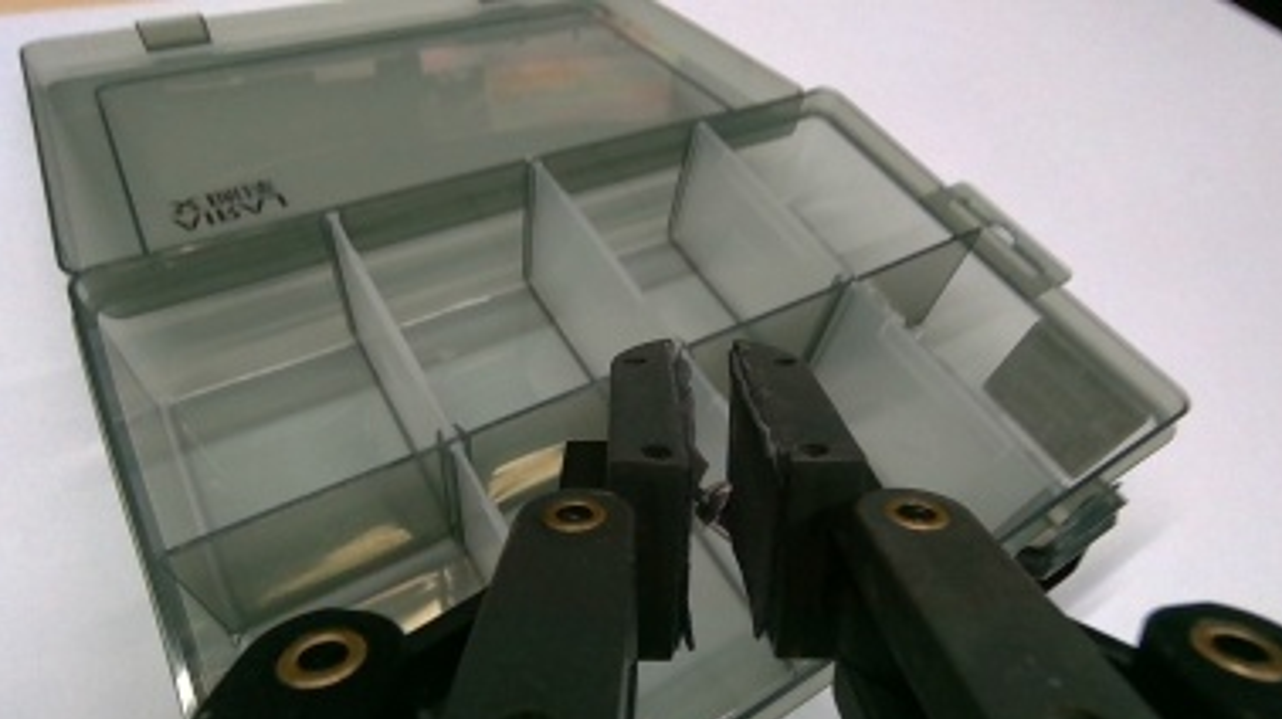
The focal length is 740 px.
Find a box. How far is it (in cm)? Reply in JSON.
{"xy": [398, 201], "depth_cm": 16.4}
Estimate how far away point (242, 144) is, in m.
0.22
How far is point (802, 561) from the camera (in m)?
0.07
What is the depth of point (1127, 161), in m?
0.30
